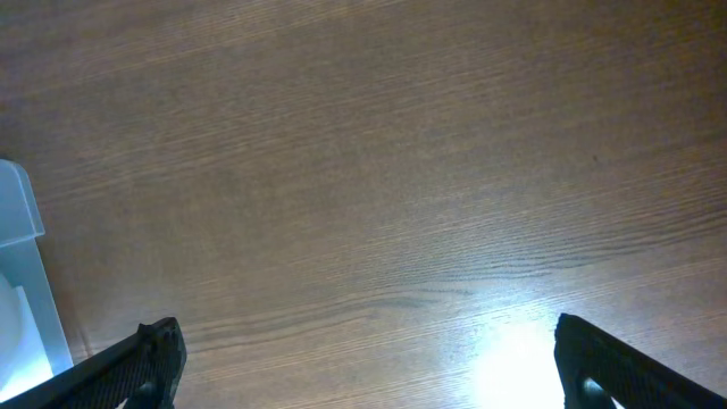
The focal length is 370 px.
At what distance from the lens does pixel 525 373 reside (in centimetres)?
35.2

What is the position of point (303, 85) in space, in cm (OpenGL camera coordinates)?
(-5.1, 10.6, -33.2)

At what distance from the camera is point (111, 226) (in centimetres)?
34.1

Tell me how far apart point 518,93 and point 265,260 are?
0.278 m

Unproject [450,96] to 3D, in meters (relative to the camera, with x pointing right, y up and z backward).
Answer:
(0.082, 0.097, -0.333)

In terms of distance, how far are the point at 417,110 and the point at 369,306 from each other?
186 millimetres

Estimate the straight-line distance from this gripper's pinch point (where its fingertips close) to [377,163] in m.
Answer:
0.253

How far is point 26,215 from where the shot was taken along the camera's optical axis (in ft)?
1.073

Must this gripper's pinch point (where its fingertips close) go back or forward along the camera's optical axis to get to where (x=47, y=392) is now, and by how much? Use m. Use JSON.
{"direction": "back", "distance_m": 0.033}

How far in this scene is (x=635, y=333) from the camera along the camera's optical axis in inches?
13.77

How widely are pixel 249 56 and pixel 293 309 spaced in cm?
23.6

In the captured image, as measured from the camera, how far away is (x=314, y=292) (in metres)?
0.346

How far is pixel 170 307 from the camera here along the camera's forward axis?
34.6 centimetres

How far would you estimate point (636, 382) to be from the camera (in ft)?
0.211

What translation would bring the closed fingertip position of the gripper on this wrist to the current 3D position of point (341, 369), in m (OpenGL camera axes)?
(-0.018, -0.125, -0.257)

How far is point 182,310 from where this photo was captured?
34.7 cm

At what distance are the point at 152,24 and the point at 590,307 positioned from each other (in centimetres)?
48.2

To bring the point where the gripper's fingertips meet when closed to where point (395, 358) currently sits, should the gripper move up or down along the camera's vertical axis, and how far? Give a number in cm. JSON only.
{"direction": "down", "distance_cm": 11.3}

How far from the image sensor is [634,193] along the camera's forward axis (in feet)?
1.115

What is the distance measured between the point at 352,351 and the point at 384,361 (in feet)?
0.105

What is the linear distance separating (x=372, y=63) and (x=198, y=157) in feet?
0.590

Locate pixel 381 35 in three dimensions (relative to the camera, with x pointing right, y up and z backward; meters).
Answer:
(0.019, 0.150, -0.329)
